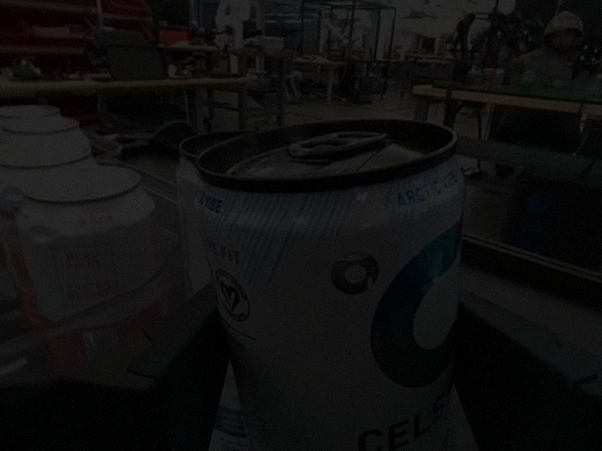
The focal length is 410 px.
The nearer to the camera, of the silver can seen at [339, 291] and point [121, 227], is the silver can seen at [339, 291].
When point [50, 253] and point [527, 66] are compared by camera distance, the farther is point [527, 66].
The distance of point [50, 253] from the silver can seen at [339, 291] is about seventeen centimetres.
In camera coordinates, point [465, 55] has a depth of two hundred eighty-one centimetres.
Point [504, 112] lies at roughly two hundred forty-nine centimetres from the camera.
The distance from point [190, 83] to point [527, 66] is two hundred thirty-three centimetres.
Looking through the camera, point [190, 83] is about three hundred thirteen centimetres away.
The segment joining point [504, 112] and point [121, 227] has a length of two hundred seventy-four centimetres.
